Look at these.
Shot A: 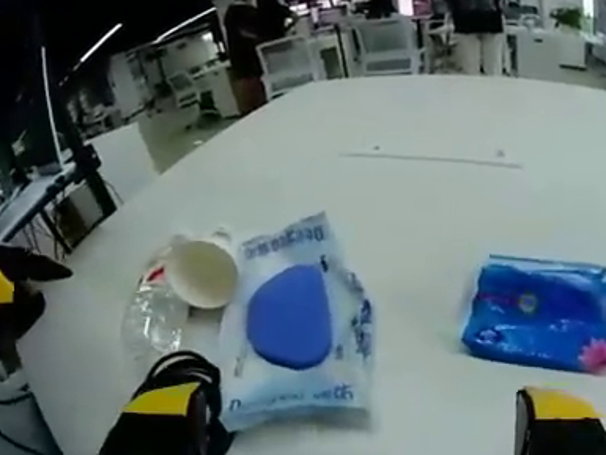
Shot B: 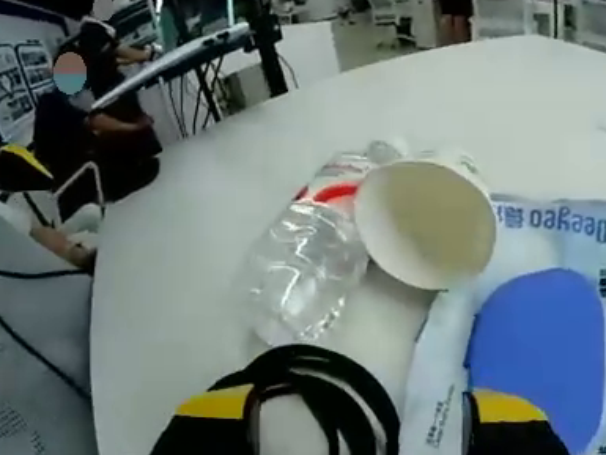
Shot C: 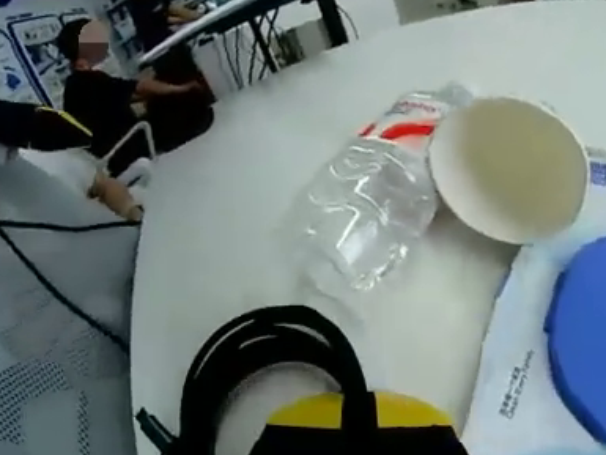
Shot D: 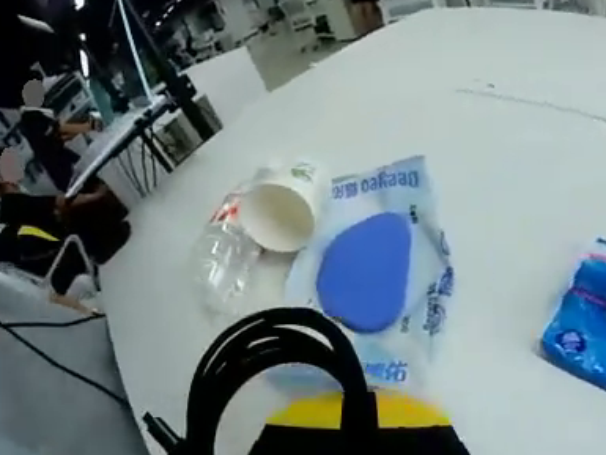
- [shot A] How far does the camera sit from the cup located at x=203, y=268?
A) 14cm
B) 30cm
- B
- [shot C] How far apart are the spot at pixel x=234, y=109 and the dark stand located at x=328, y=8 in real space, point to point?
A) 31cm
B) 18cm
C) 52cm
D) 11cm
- A
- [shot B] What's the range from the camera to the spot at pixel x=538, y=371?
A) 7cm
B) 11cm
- B
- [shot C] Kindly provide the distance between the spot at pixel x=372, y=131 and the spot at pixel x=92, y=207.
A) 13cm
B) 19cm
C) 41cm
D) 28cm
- D
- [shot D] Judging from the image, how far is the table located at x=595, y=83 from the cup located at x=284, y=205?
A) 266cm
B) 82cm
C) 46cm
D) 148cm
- C
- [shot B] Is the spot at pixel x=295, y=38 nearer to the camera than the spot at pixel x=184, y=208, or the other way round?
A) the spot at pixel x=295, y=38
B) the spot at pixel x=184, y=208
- B
